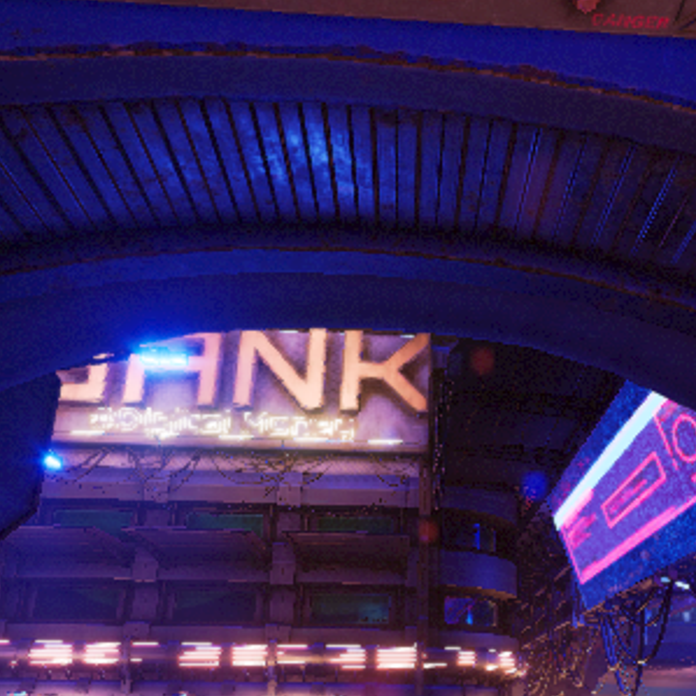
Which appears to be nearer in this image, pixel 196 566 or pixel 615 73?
pixel 615 73

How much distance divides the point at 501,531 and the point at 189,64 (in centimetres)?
2741

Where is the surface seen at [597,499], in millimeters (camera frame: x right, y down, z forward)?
(7501, 4564, 21109)

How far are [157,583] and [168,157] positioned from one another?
2414 centimetres

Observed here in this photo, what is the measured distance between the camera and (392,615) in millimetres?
26839

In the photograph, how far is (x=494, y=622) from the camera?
2798 centimetres

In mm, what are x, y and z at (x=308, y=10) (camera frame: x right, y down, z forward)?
(-166, -1763, 4387)

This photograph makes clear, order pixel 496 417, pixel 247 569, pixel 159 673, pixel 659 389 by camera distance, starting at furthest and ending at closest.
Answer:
pixel 247 569, pixel 159 673, pixel 496 417, pixel 659 389

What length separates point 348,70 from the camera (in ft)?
17.3

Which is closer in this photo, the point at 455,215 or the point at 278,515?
the point at 455,215

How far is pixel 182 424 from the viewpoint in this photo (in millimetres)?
29276

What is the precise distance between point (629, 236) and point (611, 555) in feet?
55.8

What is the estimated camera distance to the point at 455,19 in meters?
4.32

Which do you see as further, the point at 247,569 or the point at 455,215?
the point at 247,569

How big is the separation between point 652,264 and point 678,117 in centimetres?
199

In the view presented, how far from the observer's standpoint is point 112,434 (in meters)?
28.7

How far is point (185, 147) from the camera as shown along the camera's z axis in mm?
6434

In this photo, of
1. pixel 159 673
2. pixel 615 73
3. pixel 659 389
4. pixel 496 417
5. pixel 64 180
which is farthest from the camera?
pixel 159 673

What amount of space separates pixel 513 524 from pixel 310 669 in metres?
10.2

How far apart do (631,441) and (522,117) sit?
46.7ft

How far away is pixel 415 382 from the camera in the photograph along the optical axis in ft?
96.6

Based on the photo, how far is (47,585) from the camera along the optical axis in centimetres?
2839

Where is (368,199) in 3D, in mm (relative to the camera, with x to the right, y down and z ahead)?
(236, -1252, 6849)
